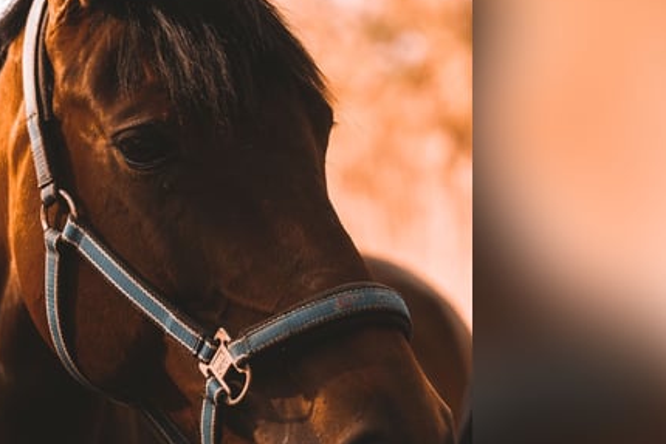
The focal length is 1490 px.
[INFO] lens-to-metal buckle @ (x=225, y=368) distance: 4.2 ft
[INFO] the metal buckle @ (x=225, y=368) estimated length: 0.2 ft
